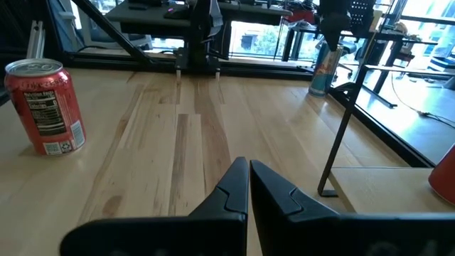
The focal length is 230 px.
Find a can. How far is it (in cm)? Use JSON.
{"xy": [38, 82], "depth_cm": 26.4}
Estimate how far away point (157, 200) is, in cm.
28.7
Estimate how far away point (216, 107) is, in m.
0.508
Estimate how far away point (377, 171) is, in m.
0.312
